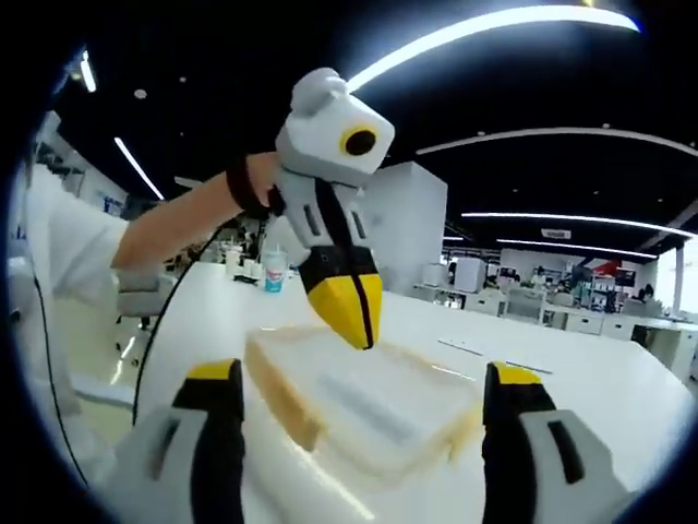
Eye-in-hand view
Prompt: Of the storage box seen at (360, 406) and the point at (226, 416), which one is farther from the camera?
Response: the storage box seen at (360, 406)

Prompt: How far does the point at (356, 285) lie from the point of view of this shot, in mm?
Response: 149 mm

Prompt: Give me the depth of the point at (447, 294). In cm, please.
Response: 269 cm

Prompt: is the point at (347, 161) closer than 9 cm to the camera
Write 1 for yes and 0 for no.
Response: 0

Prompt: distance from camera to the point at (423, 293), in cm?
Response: 297 cm

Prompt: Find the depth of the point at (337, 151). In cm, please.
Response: 14 cm

